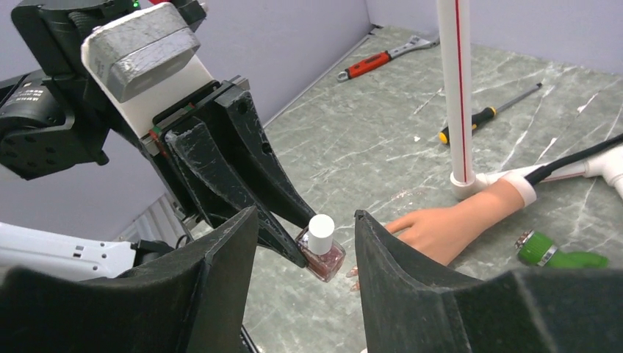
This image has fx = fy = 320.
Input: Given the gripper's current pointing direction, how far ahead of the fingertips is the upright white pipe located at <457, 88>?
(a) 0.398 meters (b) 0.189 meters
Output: b
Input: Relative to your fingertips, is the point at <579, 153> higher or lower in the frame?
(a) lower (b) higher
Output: b
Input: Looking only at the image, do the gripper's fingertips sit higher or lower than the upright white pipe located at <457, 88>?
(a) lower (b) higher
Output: a
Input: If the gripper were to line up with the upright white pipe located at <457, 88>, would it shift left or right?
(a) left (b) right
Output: b
